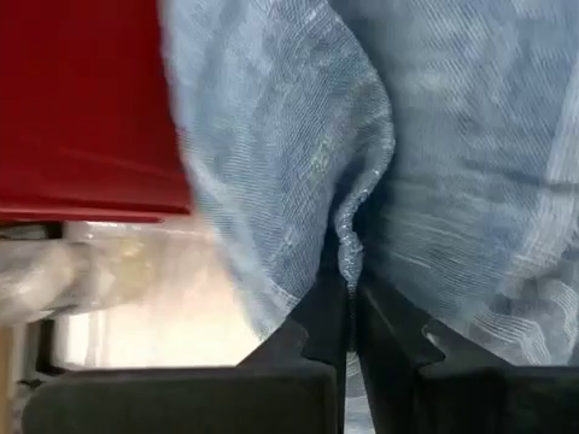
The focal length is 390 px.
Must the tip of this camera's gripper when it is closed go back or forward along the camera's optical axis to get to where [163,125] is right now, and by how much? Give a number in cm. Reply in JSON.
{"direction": "forward", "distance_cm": 14.5}

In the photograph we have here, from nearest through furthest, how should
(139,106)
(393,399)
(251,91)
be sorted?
(393,399)
(251,91)
(139,106)

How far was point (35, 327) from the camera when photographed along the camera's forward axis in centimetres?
44.2

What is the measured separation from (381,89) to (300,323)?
5.8 cm

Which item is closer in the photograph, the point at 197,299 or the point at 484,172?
the point at 484,172

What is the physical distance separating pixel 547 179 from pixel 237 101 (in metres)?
0.075

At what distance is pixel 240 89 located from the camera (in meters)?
0.099

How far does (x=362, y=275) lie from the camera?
0.099m

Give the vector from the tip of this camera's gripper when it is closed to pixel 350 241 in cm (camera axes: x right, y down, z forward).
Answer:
(-0.2, -1.4, -1.1)

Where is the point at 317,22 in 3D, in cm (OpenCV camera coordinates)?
(0.6, -4.4, 8.8)

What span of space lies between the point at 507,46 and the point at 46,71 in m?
0.186

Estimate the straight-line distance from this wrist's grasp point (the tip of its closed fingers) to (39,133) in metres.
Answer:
0.164

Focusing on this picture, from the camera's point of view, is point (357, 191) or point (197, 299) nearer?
point (357, 191)

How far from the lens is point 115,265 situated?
32.9cm

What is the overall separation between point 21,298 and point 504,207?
307 mm

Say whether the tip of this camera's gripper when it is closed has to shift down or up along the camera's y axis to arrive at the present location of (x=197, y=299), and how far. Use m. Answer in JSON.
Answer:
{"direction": "down", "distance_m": 0.054}

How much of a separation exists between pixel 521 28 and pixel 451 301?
0.063 metres

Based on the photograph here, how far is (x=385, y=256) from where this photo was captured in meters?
0.103

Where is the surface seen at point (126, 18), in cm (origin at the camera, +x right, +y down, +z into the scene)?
(-8.7, -10.6, 21.4)

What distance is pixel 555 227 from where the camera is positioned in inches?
3.32

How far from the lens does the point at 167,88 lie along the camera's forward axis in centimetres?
25.1

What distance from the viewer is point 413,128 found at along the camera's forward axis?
0.093 m

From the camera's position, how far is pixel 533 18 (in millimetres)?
76

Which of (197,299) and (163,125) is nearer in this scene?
(163,125)

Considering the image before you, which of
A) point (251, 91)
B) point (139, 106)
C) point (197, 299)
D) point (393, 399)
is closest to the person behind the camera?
point (393, 399)

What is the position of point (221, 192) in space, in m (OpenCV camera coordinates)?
(-0.019, -0.007, 0.113)

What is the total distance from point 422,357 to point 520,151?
0.171 ft
